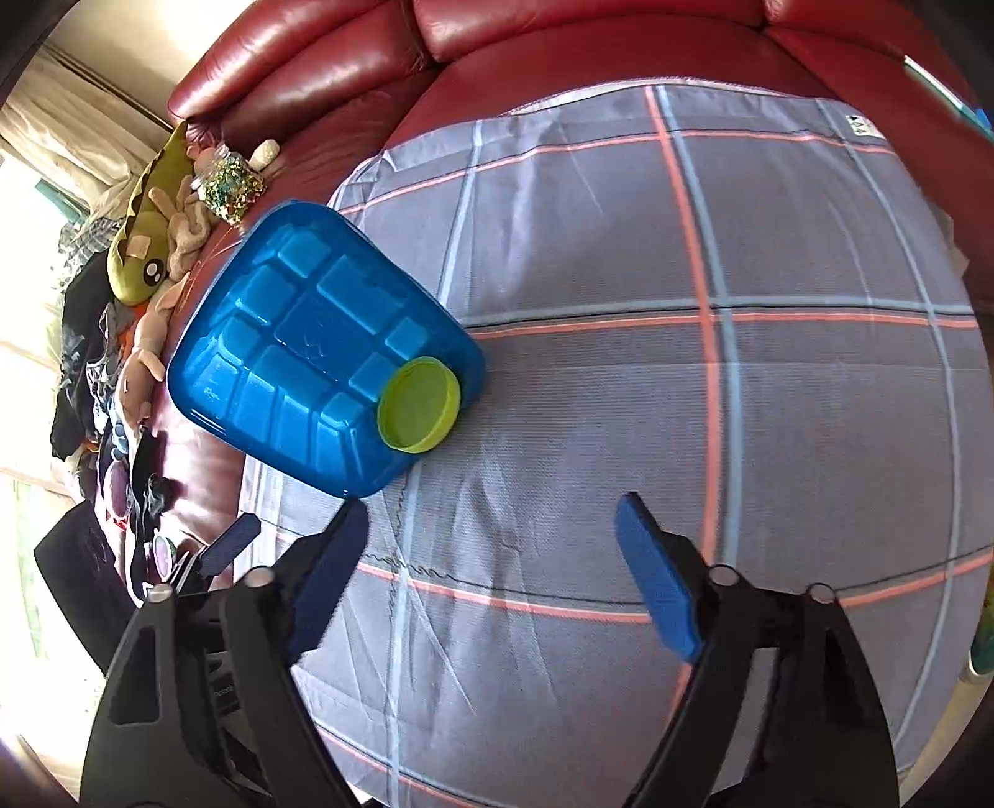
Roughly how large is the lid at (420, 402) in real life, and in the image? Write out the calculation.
Physical span: about 5.6 cm
Endpoints: (397, 450), (441, 362)
Span in pixels = sqrt((441 - 397)^2 + (450 - 362)^2) = 98 px
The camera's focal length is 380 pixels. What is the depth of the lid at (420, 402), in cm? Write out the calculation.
Distance from the camera = focal length * physical span / span in pixels = 380 * 5.6 / 98 = 21.7 cm
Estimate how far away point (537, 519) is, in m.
0.187
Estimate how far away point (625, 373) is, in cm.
18.9
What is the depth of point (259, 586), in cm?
6.6
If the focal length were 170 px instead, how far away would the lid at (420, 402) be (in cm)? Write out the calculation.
Distance from the camera = focal length * physical span / span in pixels = 170 * 5.6 / 98 = 9.7 cm
